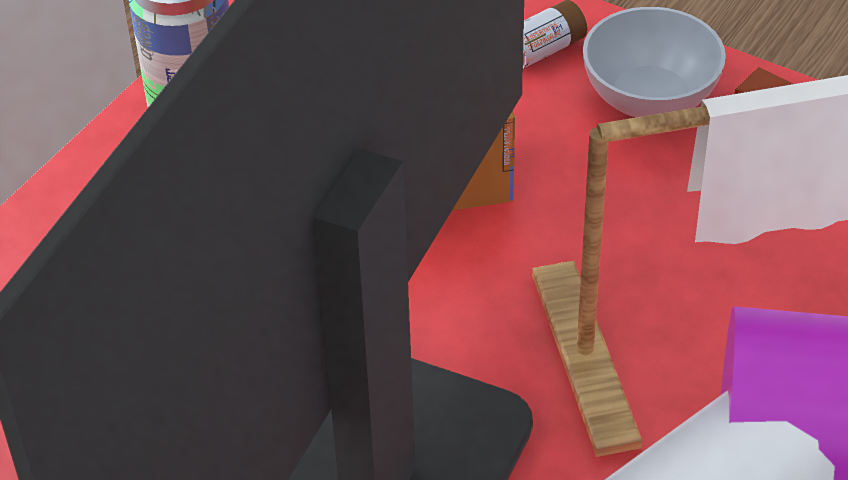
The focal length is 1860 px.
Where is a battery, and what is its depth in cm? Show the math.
Position in the image: (552, 31)
Edges: (539, 13), (558, 50)
Span in the image = sqrt((558 - 539)**2 + (50 - 13)**2) = 42 px
Physical span ~ 3.2 cm
Depth = focal length * physical span / span in the image = 1860 * 3.2 / 42 = 141.7 cm
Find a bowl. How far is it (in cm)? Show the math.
Position in the image: (653, 60)
Edges: (586, 70), (723, 47)
Span in the image = sqrt((723 - 586)**2 + (70 - 47)**2) = 139 px
Physical span ~ 10.8 cm
Depth = focal length * physical span / span in the image = 1860 * 10.8 / 139 = 144.5 cm
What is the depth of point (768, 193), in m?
1.142
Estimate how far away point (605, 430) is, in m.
1.183
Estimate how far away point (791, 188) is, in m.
1.143
